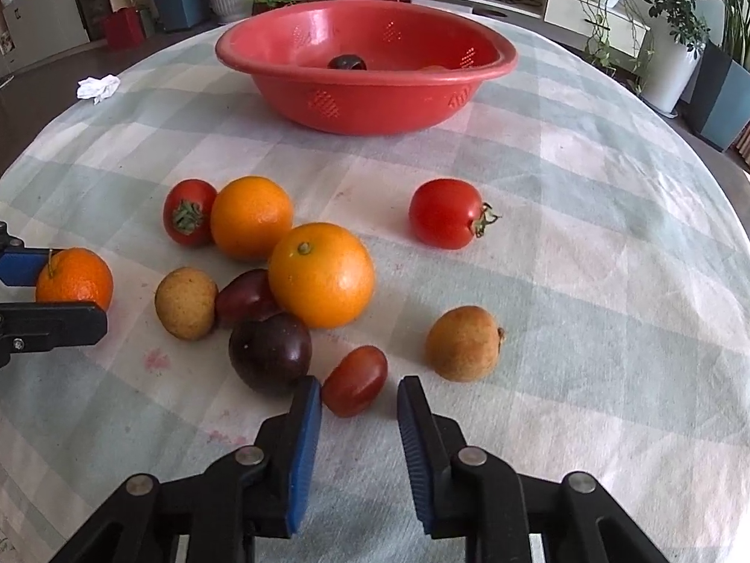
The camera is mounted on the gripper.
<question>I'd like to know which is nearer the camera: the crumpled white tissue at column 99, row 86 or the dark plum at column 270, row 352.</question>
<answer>It's the dark plum.</answer>
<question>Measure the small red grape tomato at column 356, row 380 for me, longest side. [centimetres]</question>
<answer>2.7 cm end to end.</answer>
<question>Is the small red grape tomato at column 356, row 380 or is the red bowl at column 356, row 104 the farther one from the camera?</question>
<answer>Probably the red bowl.</answer>
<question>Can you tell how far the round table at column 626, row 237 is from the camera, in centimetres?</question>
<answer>Close to 17.0 cm.</answer>
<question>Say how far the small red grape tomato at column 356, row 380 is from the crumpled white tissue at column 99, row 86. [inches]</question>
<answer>Estimated: 15.2 in.</answer>
